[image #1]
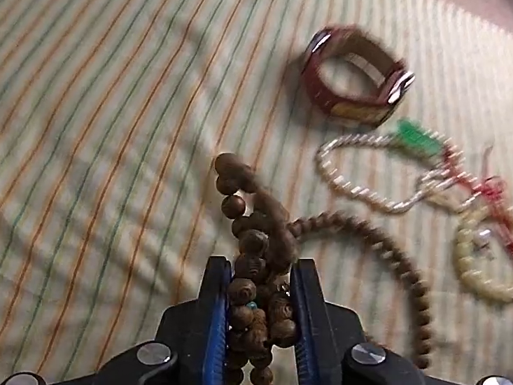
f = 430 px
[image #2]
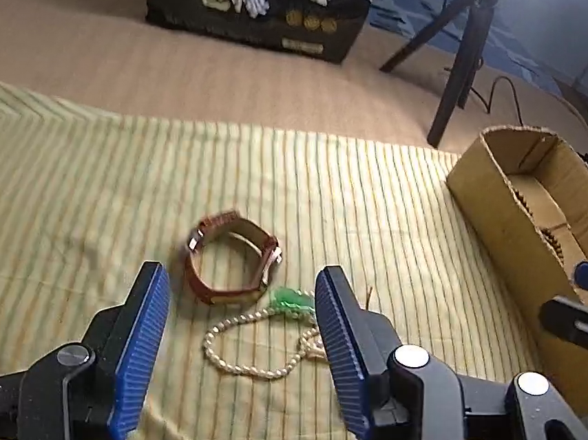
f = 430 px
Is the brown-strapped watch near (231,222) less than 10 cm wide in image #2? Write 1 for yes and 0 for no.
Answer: 1
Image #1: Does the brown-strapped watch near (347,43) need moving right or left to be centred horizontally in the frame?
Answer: left
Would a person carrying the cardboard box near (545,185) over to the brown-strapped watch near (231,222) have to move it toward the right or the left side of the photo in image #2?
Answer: left
